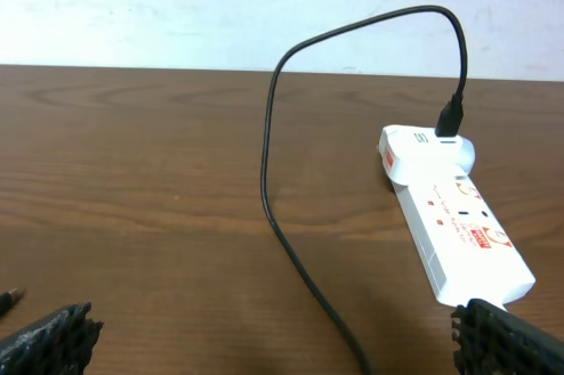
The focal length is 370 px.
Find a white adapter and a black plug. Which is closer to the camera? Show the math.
White adapter: at (474, 266), depth: about 23.7 cm
Black plug: at (451, 114), depth: about 29.9 cm
Depths: 23.7 < 29.9
Answer: white adapter
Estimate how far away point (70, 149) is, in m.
0.397
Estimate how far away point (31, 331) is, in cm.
7.9
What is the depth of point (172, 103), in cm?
48.0
